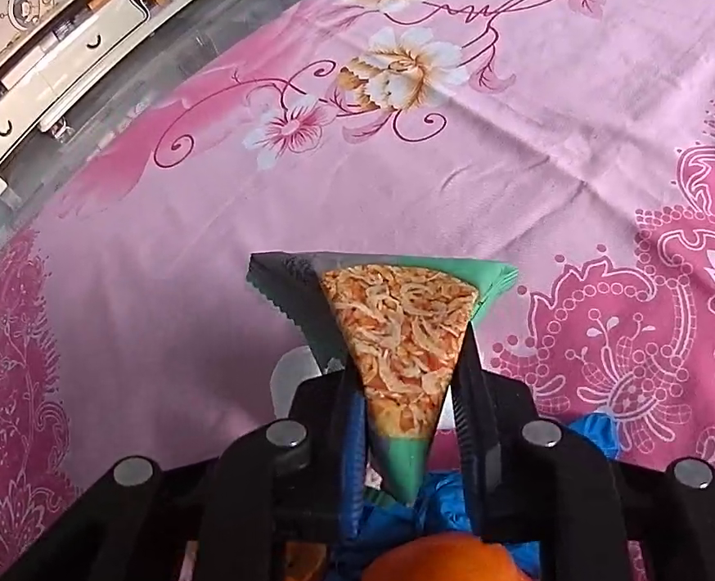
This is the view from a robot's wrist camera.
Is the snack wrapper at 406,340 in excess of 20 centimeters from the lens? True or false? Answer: False
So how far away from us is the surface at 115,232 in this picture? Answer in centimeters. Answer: About 32.4 centimeters.
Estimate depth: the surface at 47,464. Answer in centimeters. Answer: 23.9 centimeters.
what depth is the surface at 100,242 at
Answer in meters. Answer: Roughly 0.325 meters from the viewpoint.
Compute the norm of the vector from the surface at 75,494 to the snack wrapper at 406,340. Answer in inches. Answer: roughly 8.9 inches
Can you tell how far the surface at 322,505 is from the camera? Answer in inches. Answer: The camera is 2.8 inches from the surface at 322,505.
